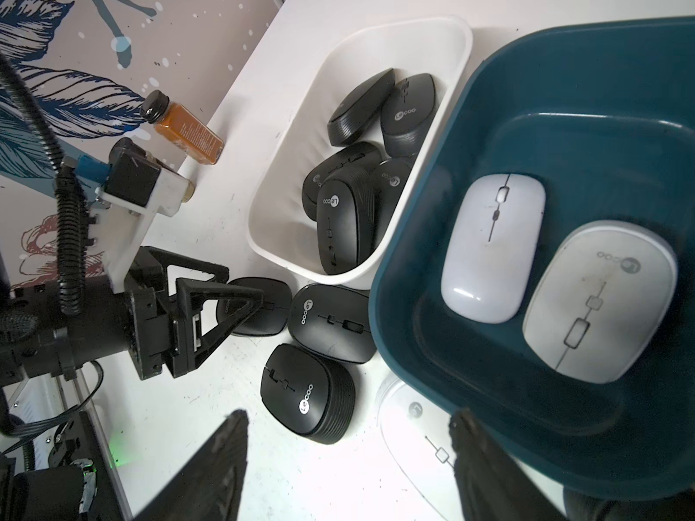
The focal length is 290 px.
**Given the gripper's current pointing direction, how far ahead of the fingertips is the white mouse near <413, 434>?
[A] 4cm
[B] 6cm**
B

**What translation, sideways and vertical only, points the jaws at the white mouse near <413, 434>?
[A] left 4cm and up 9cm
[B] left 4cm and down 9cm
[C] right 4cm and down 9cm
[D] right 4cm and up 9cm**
C

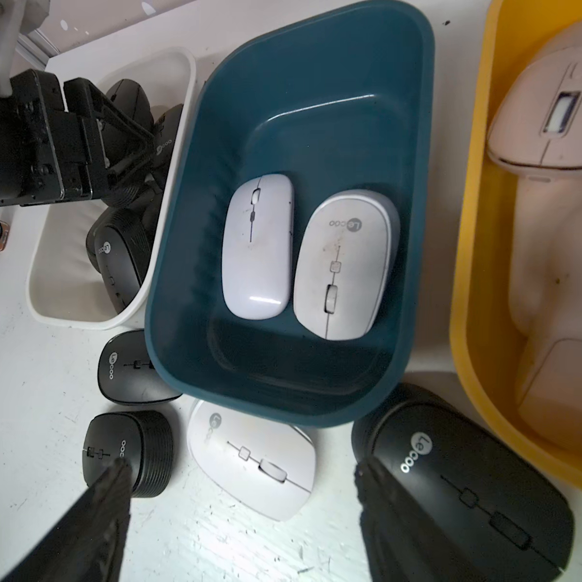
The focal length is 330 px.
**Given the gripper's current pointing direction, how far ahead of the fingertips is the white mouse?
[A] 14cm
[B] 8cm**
B

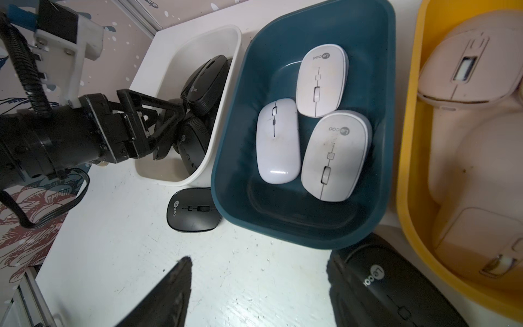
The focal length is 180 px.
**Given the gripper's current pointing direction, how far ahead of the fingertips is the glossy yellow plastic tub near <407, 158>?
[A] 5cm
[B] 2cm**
A

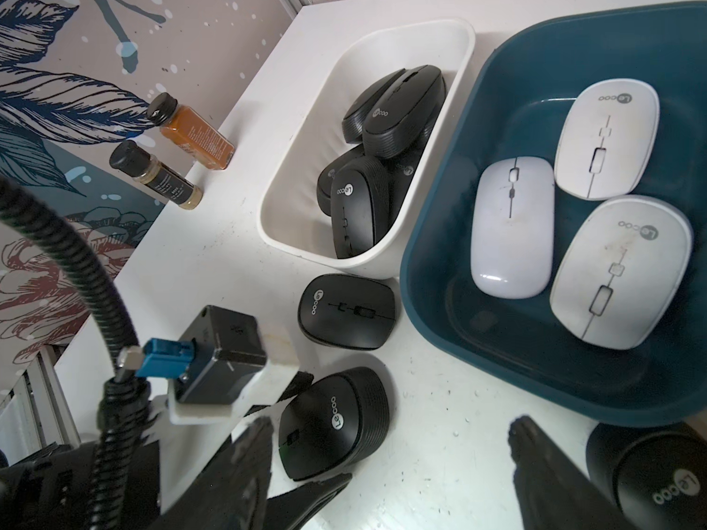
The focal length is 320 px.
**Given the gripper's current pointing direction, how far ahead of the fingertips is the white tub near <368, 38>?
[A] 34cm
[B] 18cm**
A

